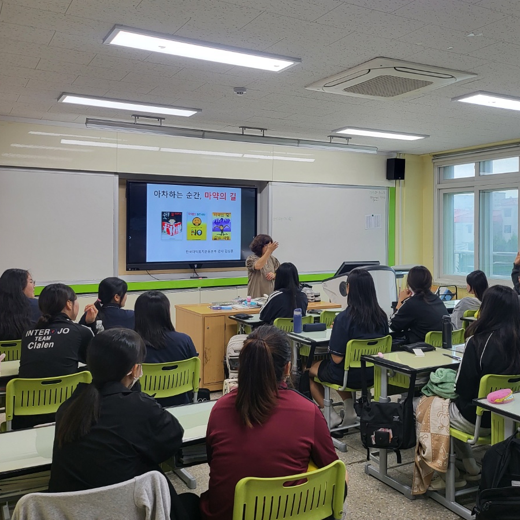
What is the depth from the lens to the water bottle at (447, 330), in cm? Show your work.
Edge pixels: (447, 315), (447, 349)
True size parallel to the image plane ≈ 23.6 cm
Size in pixels = 349 - 315 = 34 px
Focal length ≈ 550 px
Distance = focal length × true size / size in pixels = 550 × 23.6 / 34 = 381.8 cm
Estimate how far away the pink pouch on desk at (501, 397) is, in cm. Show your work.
Edge pixels: (486, 398), (513, 396)
True size parallel to the image plane ≈ 13.0 cm
Size in pixels = √((513 - 486)² + (398 - 396)²) = 27 px
Distance = focal length × true size / size in pixels = 550 × 13.0 / 27 = 264.8 cm
